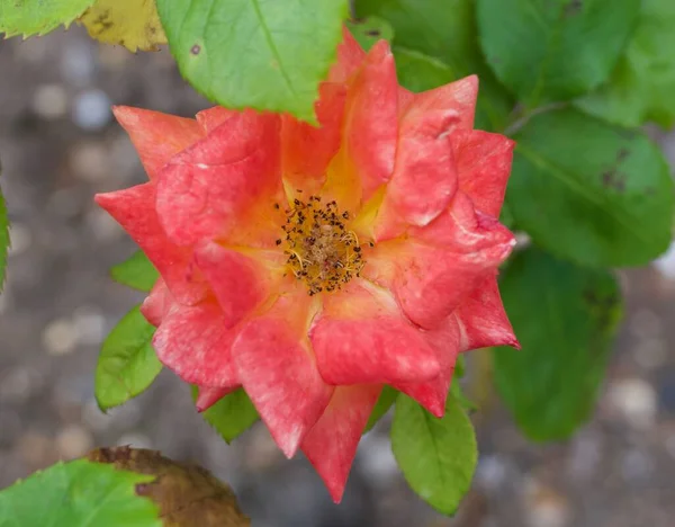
Checking: how far is the flower center at (x=321, y=246) from my camera right now in centimetres?
23.9

need distance point (x=451, y=283) to the green leaf at (x=555, y=342)
Use centimetres.
12.0

For this image, determine the depth of the green leaf at (x=555, y=342). Use centimetres.
32.1

